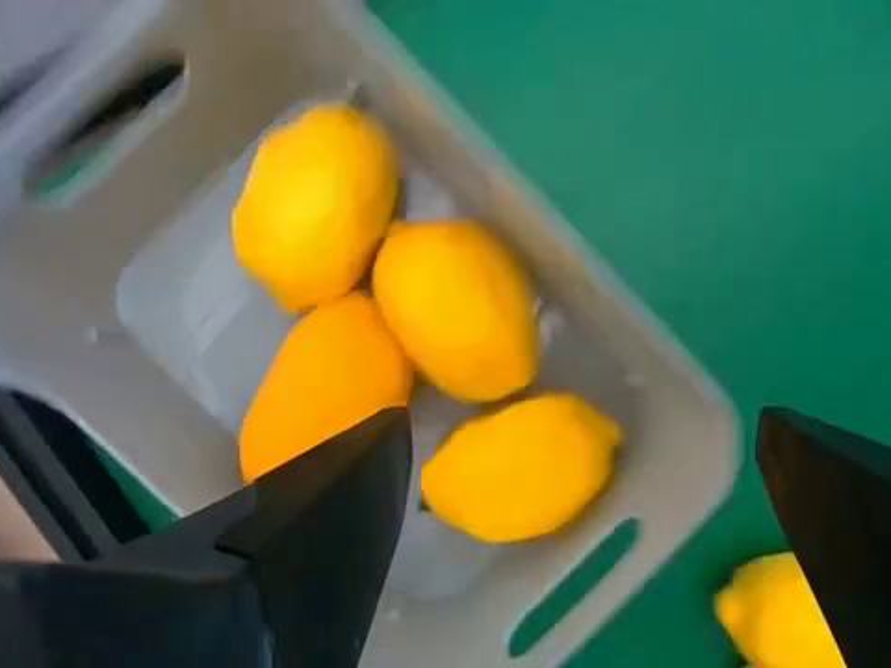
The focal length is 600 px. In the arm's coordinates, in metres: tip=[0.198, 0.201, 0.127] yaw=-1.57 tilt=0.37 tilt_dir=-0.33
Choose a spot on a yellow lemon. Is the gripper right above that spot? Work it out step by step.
Yellow lemon: pixel (518, 470)
Where the gripper would land: (527, 399)
Error right in the image ≈ -0.004 m
Error up in the image ≈ -0.022 m
Image right, in the arm's axes = (cos(yaw), sin(yaw)) = (cos(-1.57), sin(-1.57)) = (0.001, -1.000)
Image up, in the arm's axes = (-sin(yaw), cos(yaw)) = (1.000, 0.001)
Move = error right · image right + error up · image up = -0.004 · (0.001, -1.000) + (-0.022) · (1.000, 0.001) = (-0.022, 0.004) m
Target = tip + move = (0.198, 0.201) + (-0.022, 0.004) = (0.176, 0.205) m
Length of the move = √((-0.022)² + 0.004²) = 0.022 m
Lined up (within 0.02 m)? 0.022 ≥ 0.02, so no
